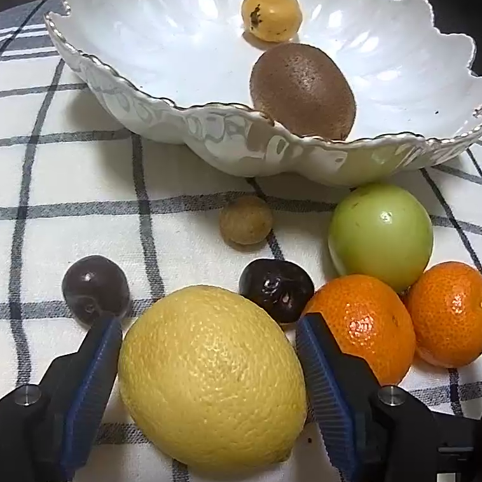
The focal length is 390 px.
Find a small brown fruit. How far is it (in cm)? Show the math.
Pixel: (245, 220)
Endpoints: (218, 222), (273, 222)
Size in the image = 273 - 218 = 55 px
Real size ≈ 2.5 cm
Distance = focal length * real size / size in the image = 390 * 2.5 / 55 = 17.7 cm
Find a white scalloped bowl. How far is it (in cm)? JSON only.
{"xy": [404, 143], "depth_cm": 13.2}
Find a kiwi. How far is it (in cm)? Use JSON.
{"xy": [302, 100], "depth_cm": 18.3}
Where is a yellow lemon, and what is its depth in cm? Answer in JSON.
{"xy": [213, 381], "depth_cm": 9.3}
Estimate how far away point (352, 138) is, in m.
0.228
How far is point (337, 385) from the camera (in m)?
0.079
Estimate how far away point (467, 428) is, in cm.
6.2
